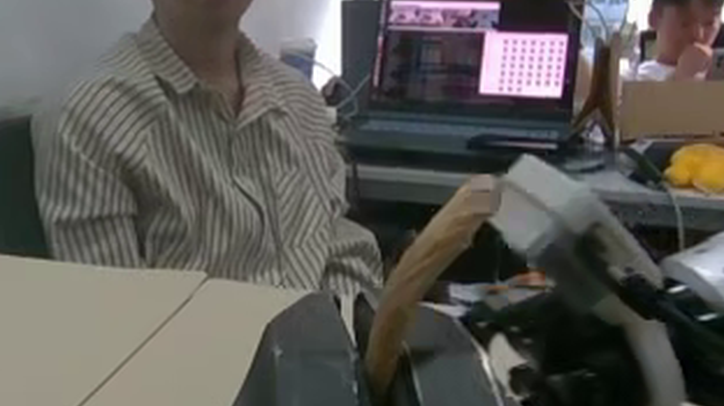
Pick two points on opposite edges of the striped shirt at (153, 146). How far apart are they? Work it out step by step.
True size ≈ 39.0 cm
Endpoints: (38, 133), (342, 169)
Size in pixels = √((342 - 38)² + (169 - 133)²) = 306 px
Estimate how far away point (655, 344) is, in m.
0.333
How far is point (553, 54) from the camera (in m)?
1.334
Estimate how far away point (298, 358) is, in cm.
7.7
